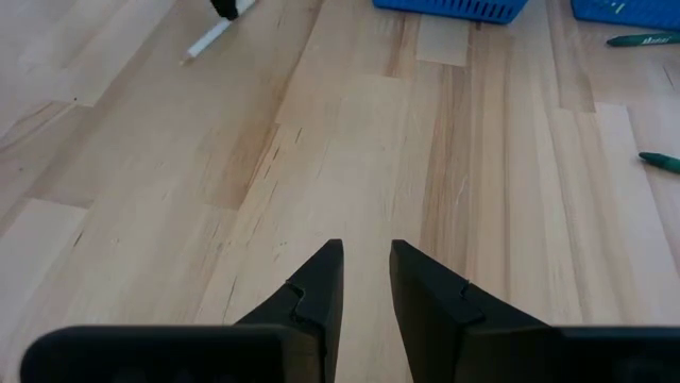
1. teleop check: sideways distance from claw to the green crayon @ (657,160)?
Right by 203 millimeters.
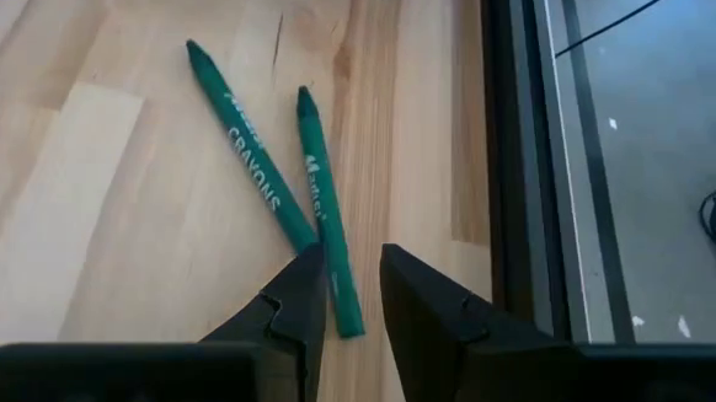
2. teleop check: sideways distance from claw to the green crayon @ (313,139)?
Left by 13 millimeters.
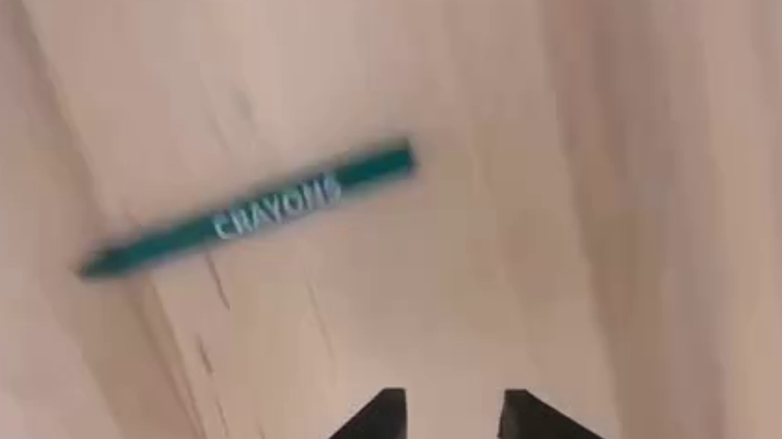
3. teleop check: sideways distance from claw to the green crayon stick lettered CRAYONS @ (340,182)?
Left by 25 millimeters.
